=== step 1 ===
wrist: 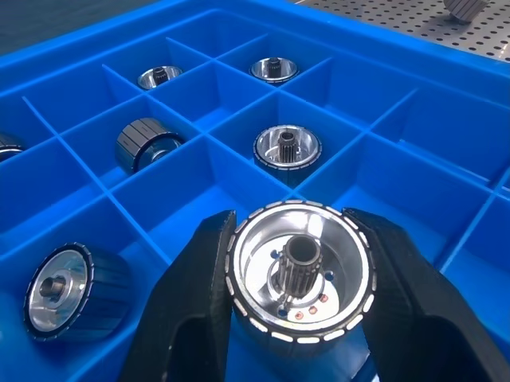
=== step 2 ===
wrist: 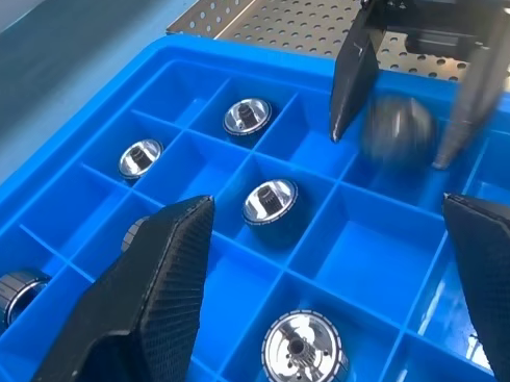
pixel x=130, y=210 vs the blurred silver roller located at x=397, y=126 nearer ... blurred silver roller located at x=397, y=126
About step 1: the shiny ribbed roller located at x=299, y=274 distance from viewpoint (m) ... 0.077
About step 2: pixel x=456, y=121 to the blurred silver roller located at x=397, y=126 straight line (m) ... 0.035
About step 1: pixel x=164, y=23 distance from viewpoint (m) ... 0.225
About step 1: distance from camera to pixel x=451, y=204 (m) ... 0.138
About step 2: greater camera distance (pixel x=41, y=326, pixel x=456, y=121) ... pixel x=41, y=326
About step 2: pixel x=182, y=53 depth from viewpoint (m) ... 0.301
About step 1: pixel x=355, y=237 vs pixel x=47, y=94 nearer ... pixel x=355, y=237
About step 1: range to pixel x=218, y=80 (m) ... 0.211
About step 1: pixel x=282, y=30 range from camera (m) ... 0.214
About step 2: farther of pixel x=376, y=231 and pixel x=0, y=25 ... pixel x=0, y=25
